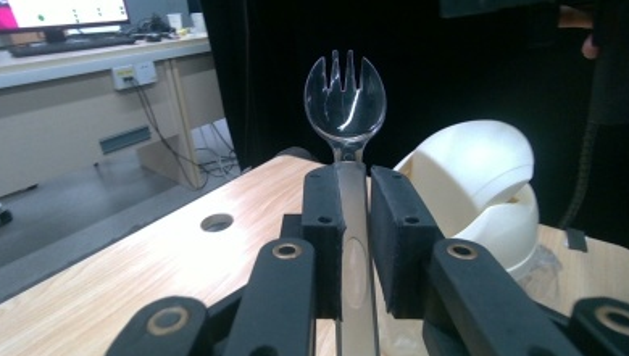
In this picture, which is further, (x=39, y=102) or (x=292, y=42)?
(x=292, y=42)

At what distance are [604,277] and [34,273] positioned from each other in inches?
65.50

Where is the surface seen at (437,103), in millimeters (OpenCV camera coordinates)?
(383, -231, 1084)

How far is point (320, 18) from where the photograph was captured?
128.8 centimetres

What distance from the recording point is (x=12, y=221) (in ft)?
5.260

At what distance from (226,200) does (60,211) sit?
152.0 cm

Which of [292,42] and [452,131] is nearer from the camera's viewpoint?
[452,131]

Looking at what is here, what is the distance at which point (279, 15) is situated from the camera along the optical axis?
141.6 centimetres

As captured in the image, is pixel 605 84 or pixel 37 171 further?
pixel 37 171

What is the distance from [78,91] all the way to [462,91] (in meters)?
1.326

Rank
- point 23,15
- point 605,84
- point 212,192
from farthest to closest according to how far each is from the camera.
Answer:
point 23,15, point 212,192, point 605,84

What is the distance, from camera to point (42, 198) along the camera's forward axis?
1785mm

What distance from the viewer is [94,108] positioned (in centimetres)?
133.6

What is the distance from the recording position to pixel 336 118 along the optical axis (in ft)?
0.440

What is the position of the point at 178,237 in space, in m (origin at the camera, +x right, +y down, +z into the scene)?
(-0.197, 0.086, 0.506)

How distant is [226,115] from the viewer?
157.8 centimetres

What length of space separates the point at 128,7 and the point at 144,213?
0.965 metres

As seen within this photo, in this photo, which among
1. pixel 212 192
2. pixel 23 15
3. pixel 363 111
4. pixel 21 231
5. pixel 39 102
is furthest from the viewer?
pixel 21 231

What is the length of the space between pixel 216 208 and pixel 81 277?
20.3 centimetres

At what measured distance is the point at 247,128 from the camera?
5.189 feet

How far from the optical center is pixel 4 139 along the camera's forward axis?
115.6 centimetres

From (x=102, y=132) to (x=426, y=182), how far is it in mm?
1451

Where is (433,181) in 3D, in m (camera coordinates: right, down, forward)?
(0.095, 0.003, 0.279)
